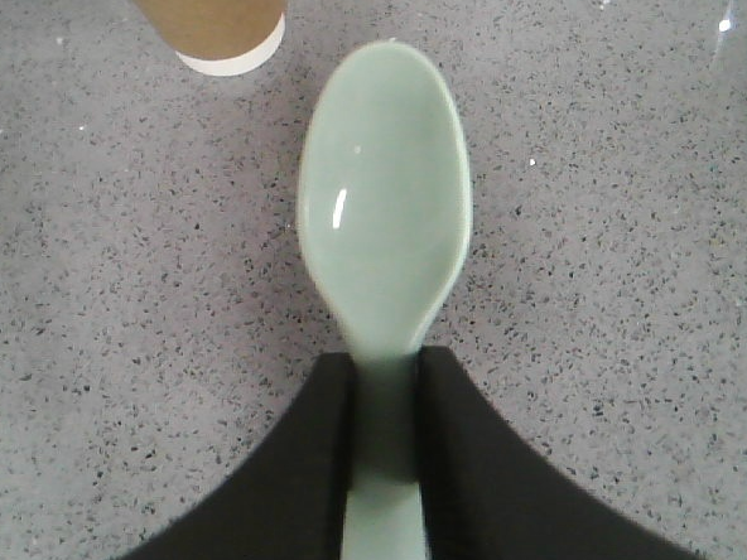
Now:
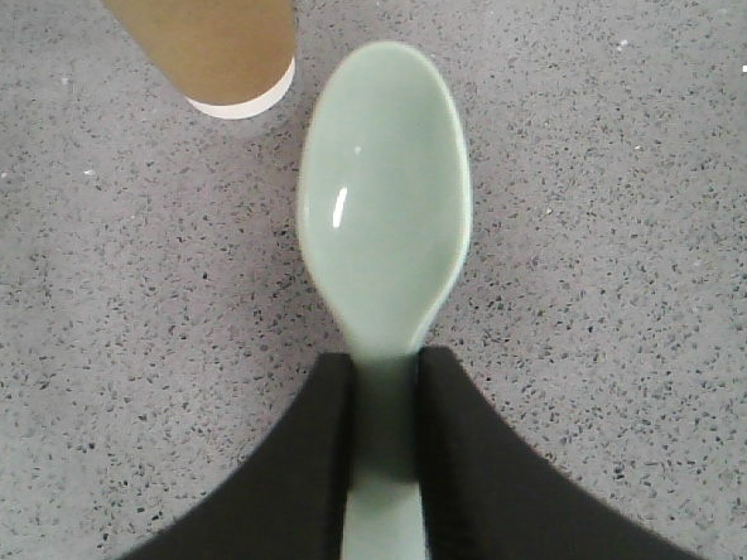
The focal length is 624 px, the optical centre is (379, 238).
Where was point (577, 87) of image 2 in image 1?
[560, 44]
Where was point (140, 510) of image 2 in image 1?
[135, 446]
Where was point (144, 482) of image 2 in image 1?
[138, 420]
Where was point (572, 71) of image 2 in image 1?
[556, 28]
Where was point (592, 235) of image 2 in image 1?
[573, 185]
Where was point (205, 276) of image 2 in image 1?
[197, 227]
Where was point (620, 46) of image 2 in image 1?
[602, 4]
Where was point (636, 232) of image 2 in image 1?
[616, 182]
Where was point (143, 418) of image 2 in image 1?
[137, 360]
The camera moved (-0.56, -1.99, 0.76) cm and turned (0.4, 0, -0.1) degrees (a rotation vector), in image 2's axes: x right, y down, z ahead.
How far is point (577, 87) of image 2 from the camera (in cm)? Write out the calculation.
In image 1: (560, 44)
Lens distortion: small
Without the rotation = (560, 44) rotated by (-0.4, 0, 0.1) degrees = (560, 49)
Shift in y = 49 - 87 = -38 px
Pixels from centre = 49 - 238 = -189 px
Depth = (focal length * move down - pixels from centre * move ahead) / shift = (624 * (-1.99) - (-189) * 0.76) / (-38) = (-1241.76 - (-143.64)) / (-38) = -1098.12 / (-38) = 28.9 cm
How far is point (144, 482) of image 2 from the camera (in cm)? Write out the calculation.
In image 1: (138, 420)
Lens distortion: small
Without the rotation = (138, 420) rotated by (-0.4, 0, 0.1) degrees = (137, 424)
Shift in y = 424 - 482 = -58 px
Pixels from centre = 424 - 238 = 186 px
Depth = (focal length * move down - pixels from centre * move ahead) / shift = (624 * (-1.99) - 186 * 0.76) / (-58) = (-1241.76 - 141.36) / (-58) = -1383.12 / (-58) = 23.8 cm
